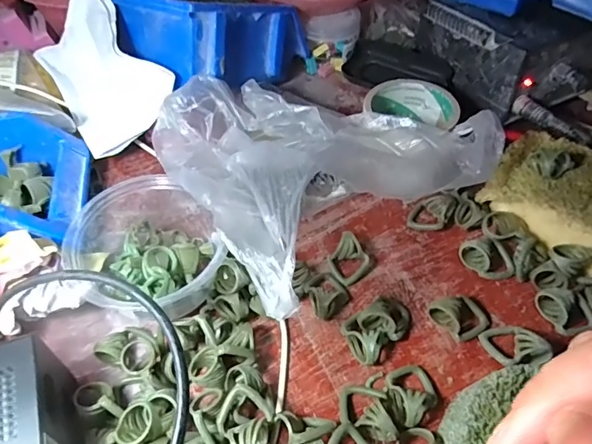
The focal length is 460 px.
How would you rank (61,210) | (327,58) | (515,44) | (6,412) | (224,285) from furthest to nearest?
(327,58)
(515,44)
(61,210)
(224,285)
(6,412)

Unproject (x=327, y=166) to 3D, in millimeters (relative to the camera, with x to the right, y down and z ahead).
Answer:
(21, -37, 308)

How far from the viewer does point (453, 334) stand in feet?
1.071

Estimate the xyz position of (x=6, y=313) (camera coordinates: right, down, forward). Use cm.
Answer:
(-19.1, 6.1, 29.3)

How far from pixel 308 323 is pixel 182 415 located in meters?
0.169

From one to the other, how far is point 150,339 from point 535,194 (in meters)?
0.309

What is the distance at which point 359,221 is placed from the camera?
0.396 m

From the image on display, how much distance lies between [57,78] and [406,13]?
1.283 feet

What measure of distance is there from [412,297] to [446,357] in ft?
0.160

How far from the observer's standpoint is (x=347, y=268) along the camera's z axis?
1.207 feet

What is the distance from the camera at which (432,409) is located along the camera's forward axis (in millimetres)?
292

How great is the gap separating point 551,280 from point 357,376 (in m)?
0.169

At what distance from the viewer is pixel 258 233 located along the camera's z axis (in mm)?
269

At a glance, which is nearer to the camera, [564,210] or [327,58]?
[564,210]

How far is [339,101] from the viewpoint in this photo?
509 millimetres

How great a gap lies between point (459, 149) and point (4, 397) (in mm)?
336

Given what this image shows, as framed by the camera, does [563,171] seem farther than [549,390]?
Yes

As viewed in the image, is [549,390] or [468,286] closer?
[549,390]

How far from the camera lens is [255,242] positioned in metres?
0.262

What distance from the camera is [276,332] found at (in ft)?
1.087

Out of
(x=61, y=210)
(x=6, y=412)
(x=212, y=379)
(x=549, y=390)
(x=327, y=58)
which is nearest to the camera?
(x=549, y=390)

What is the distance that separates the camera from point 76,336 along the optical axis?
32.8 centimetres

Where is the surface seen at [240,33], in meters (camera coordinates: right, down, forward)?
(-0.052, -0.178, 0.428)
